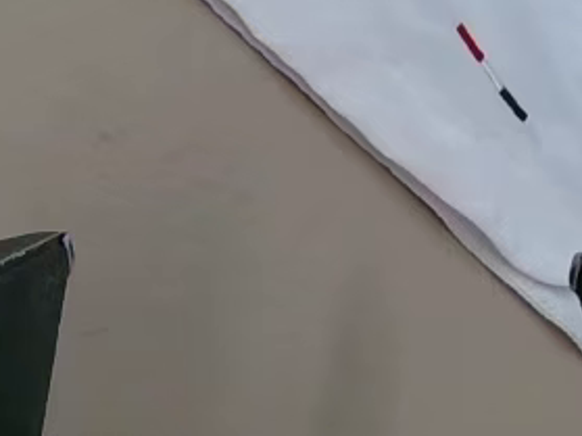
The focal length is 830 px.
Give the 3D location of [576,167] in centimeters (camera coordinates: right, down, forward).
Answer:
(8.5, -1.5, 24.7)

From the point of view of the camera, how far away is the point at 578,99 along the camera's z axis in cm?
25.2

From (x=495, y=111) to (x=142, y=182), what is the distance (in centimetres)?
10.5

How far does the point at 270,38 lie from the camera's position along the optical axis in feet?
0.659

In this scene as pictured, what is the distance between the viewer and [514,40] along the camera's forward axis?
24.3cm

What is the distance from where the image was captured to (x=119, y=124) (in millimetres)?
190

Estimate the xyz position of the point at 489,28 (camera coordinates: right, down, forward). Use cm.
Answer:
(5.7, -5.5, 23.8)

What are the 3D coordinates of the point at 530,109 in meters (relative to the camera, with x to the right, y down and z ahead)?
(0.070, -0.032, 0.242)

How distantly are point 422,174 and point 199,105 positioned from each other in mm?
60

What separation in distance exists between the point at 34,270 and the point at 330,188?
13.2 centimetres

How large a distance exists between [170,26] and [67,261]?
0.112 m

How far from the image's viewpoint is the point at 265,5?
7.96 inches

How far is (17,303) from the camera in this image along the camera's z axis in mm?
80

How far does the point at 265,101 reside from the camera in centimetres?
21.2

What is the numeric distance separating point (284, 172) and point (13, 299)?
5.24 inches

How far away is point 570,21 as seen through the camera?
0.851ft

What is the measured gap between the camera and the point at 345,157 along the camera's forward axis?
218mm
